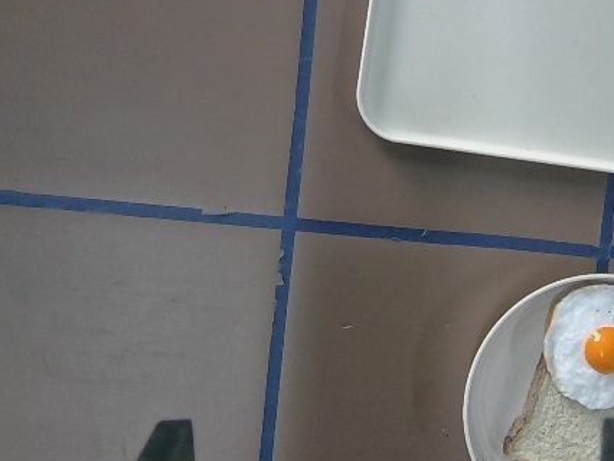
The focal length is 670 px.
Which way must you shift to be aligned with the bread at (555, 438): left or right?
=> right
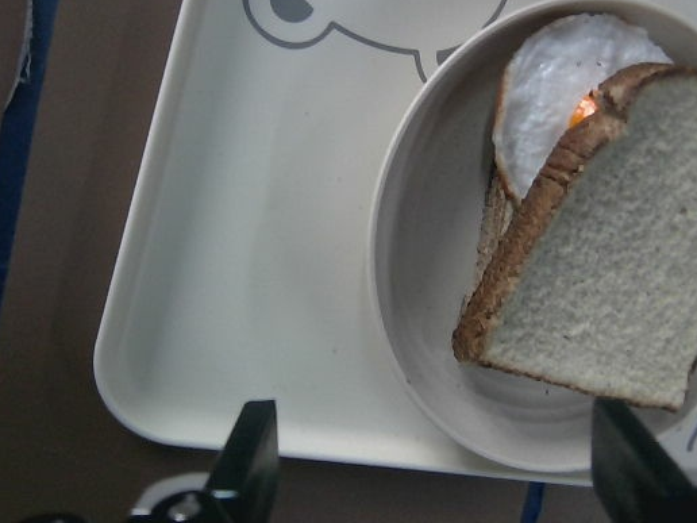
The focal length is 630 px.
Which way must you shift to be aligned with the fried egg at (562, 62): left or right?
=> right
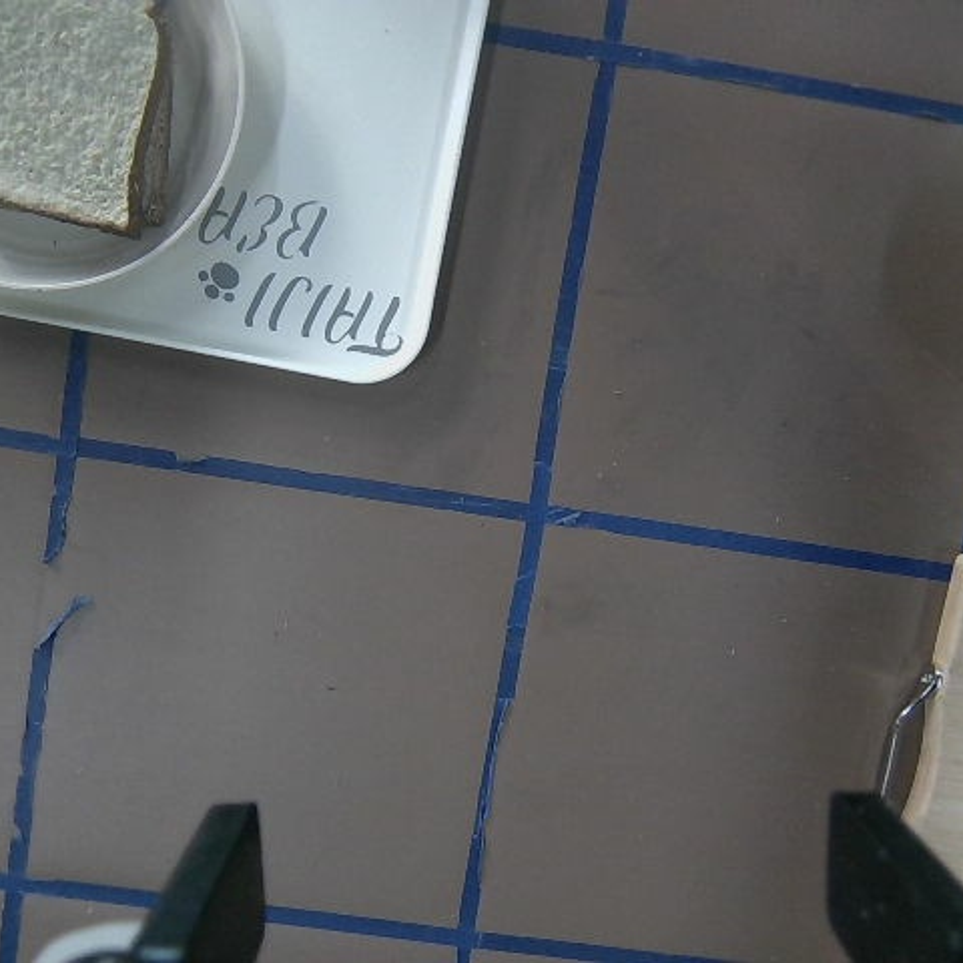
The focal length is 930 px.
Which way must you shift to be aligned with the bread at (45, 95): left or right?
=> left
